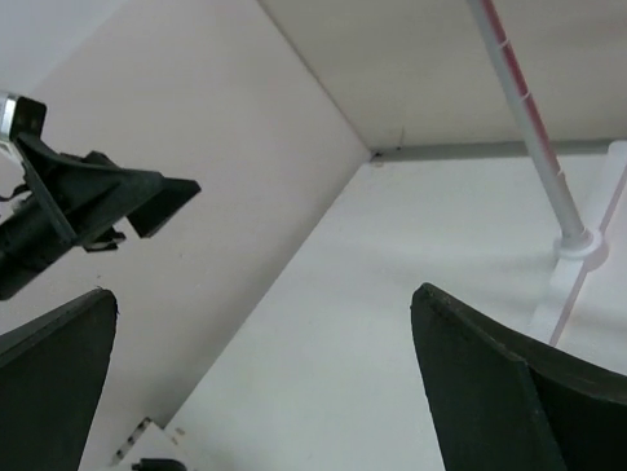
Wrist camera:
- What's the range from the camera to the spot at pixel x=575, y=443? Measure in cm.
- 6.8 centimetres
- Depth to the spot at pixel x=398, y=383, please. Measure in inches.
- 27.2 inches
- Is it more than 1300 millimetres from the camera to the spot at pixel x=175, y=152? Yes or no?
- no
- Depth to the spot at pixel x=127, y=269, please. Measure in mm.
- 897 millimetres
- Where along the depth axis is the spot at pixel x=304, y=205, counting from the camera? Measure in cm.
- 110.8 centimetres
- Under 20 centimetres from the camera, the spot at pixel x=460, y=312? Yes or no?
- yes
